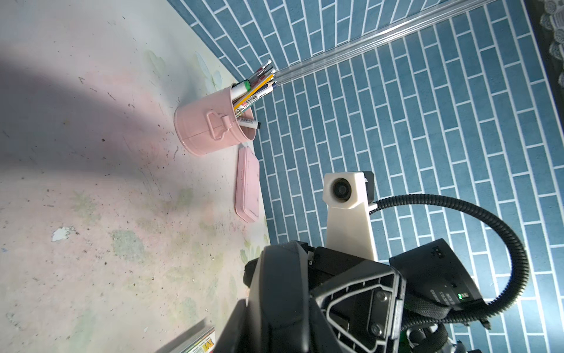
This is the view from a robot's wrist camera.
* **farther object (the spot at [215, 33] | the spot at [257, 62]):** spot at [257, 62]
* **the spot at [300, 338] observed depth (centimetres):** 6.5
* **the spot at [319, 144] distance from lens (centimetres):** 68.5
